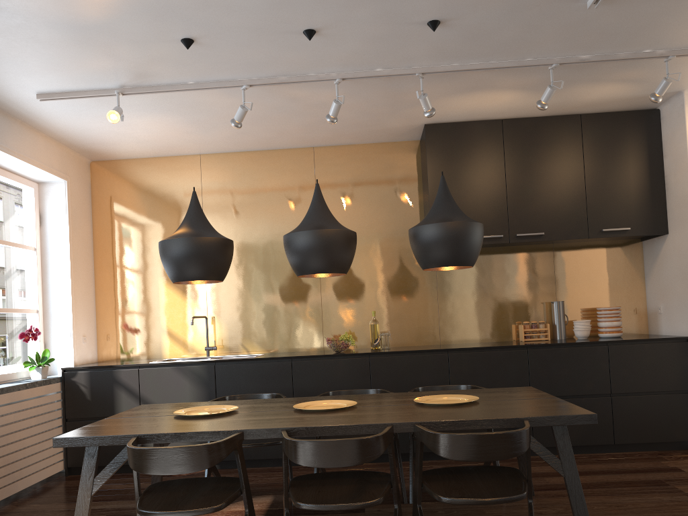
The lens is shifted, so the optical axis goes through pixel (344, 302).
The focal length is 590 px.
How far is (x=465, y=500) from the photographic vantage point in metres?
2.46

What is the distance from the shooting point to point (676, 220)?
479 centimetres

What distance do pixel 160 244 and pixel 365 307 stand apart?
258 cm

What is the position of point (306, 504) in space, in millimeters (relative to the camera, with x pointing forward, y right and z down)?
(2503, -157, 849)

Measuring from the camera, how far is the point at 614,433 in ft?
15.3

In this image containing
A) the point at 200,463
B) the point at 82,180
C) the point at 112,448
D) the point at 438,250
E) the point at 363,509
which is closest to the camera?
the point at 200,463

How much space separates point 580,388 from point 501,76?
245 centimetres

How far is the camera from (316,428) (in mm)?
2715

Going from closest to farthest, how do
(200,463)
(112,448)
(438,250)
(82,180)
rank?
1. (200,463)
2. (438,250)
3. (112,448)
4. (82,180)

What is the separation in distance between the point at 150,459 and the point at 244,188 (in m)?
3.55

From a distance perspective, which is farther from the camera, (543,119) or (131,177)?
(131,177)

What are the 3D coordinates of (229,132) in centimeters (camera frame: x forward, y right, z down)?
(501, -97, -143)

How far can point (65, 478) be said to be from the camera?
15.8 ft

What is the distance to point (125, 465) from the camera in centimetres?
487

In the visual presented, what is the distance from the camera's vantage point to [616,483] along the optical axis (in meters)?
3.88

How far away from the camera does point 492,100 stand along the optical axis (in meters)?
4.58

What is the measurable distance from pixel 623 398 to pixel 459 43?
2.97 metres

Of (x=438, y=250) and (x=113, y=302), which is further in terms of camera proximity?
(x=113, y=302)

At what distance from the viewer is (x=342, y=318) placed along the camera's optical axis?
216 inches

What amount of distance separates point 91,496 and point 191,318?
255 cm

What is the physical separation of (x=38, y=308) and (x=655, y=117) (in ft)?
17.8

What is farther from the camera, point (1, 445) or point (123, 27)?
point (1, 445)

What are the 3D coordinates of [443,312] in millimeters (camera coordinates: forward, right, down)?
(5455, 910, 86)
